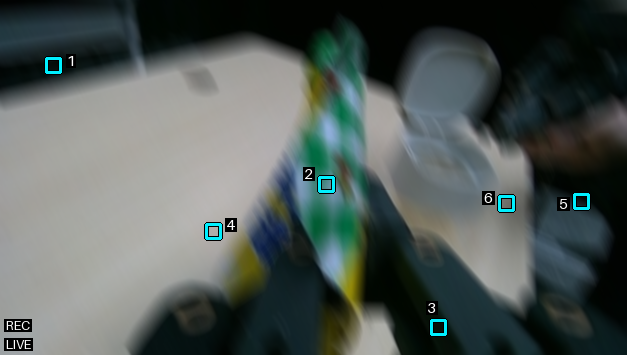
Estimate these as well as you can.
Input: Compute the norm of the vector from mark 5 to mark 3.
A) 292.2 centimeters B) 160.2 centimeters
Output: B)
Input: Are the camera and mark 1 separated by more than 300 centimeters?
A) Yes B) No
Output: B)
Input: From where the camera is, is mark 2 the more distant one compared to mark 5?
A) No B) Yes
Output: A)
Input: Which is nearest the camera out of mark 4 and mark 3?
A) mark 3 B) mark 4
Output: A)
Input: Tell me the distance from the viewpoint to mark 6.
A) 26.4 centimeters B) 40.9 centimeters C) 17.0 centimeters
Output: B)
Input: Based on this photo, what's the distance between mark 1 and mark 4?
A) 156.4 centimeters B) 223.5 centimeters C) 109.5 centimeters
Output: B)
